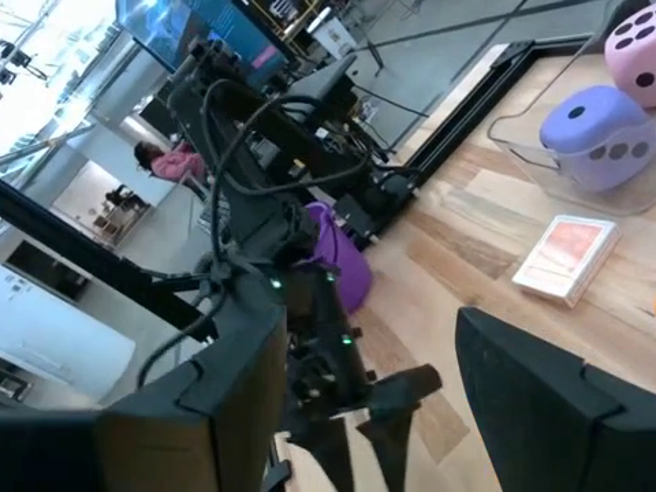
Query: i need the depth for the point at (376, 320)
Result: 0.630m.
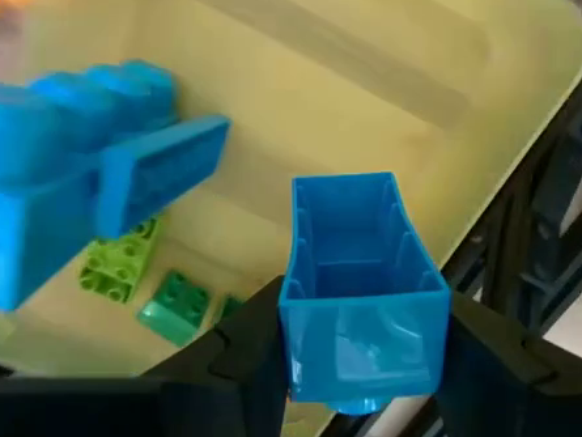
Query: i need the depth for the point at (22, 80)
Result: 0.229m.
